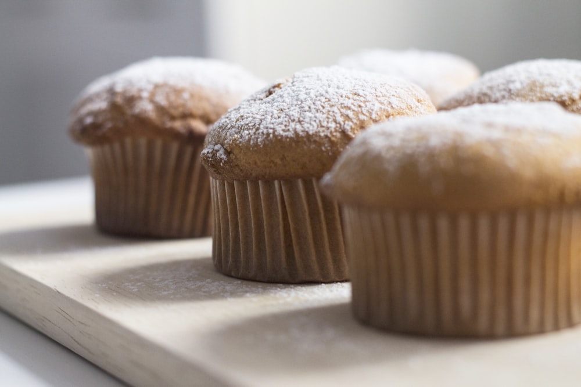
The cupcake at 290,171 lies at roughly 328 millimeters from the camera.
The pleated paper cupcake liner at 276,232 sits 338 millimeters from the camera.
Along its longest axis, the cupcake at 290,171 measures 70 millimeters.
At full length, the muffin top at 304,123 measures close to 66 millimeters.
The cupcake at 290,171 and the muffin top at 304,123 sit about 14 millimeters from each other.
